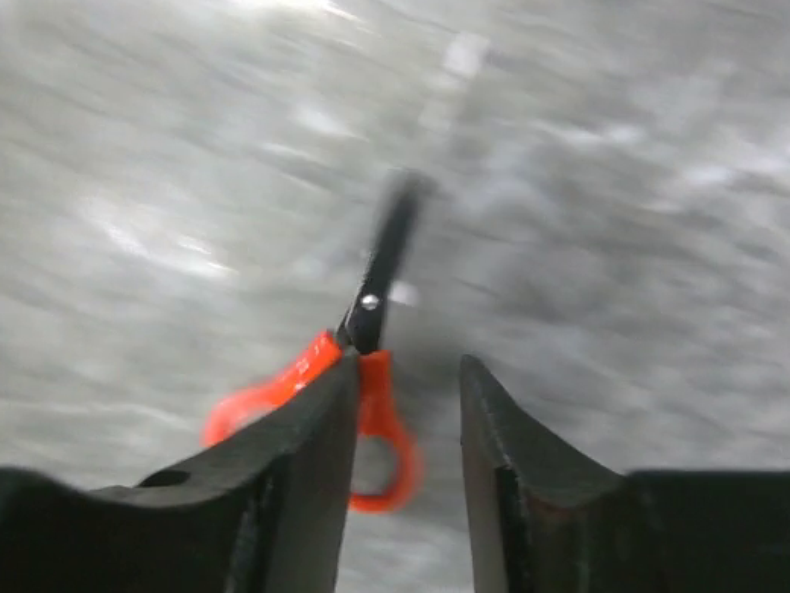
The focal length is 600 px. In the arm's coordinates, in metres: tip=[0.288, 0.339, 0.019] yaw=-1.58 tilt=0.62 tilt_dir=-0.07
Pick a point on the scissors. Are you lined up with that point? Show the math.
Scissors: pixel (359, 330)
Going straight down, the gripper lands at: (407, 367)
Gap right in the image ≈ -0.012 m
Gap up in the image ≈ 0.011 m
Image right, in the arm's axes = (cos(yaw), sin(yaw)) = (cos(-1.58), sin(-1.58)) = (-0.009, -1.000)
Image up, in the arm's axes = (-sin(yaw), cos(yaw)) = (1.000, -0.009)
Move = gap right × image right + gap up × image up = -0.012 × (-0.009, -1.000) + 0.011 × (1.000, -0.009) = (0.011, 0.012) m
New position = tip + move = (0.288, 0.339) + (0.011, 0.012) = (0.299, 0.351) m
Distance to move = √(0.011² + 0.012²) = 0.016 m
Lined up (within 0.02 m)? 0.016 < 0.02, so yes
